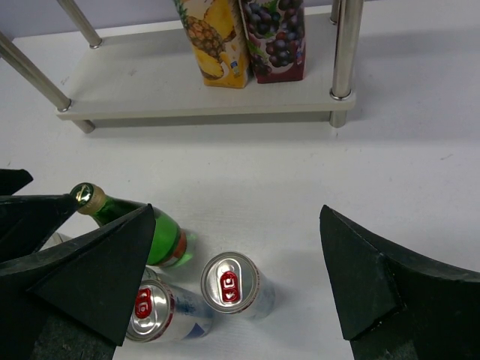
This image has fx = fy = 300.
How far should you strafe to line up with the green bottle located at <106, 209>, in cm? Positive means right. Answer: -12.9
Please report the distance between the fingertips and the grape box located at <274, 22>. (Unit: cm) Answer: 28.9
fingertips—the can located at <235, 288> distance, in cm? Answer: 12.5
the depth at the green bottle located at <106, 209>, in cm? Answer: 28.1
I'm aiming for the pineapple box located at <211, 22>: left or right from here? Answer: left
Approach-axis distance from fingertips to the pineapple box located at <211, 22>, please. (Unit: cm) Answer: 29.0
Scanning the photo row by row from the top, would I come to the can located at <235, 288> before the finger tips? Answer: no
